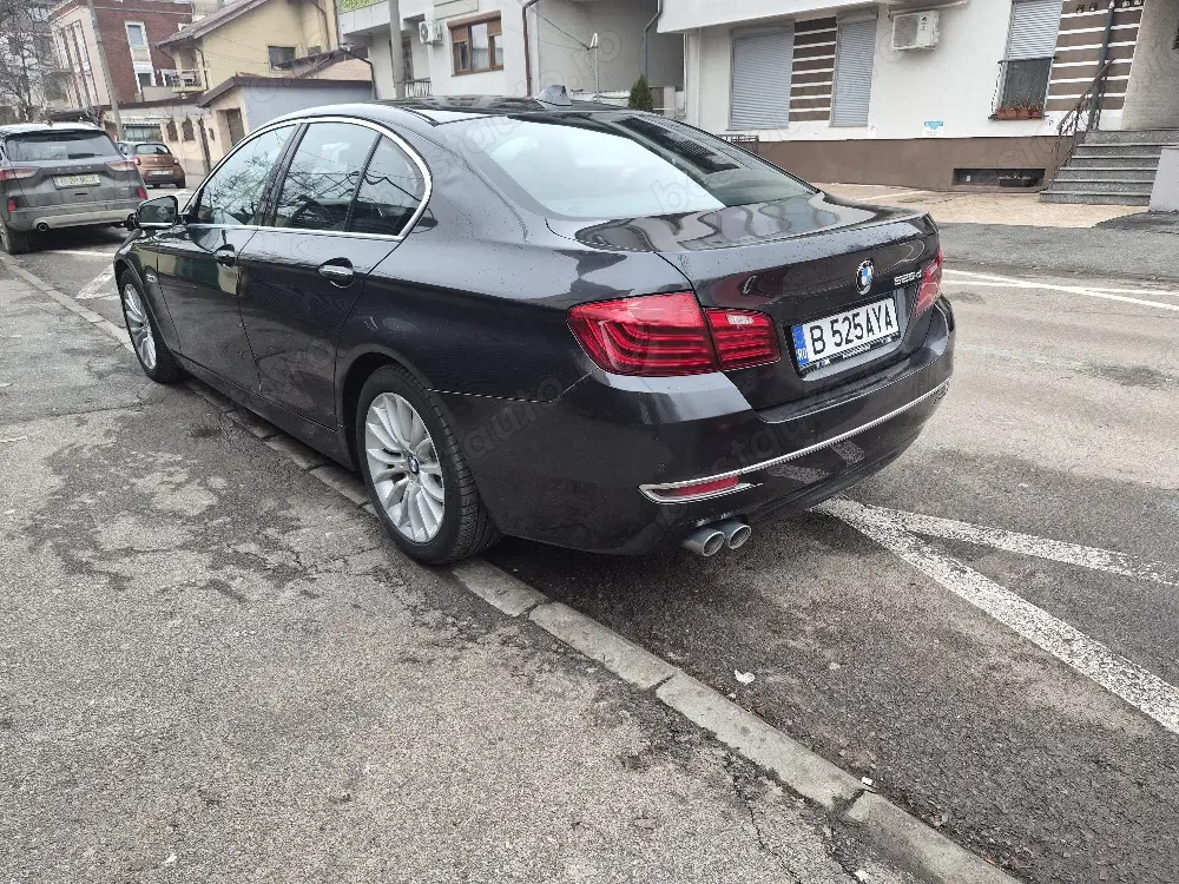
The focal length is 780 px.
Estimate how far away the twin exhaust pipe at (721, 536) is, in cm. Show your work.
Opposite edges: (683, 547), (751, 529)
Actual size ≈ 18.7 cm
Apparent size = √((751 − 683)² + (547 − 529)²) = 70 px
Distance = focal length × actual size / apparent size = 780 × 18.7 / 70 = 208.4 cm
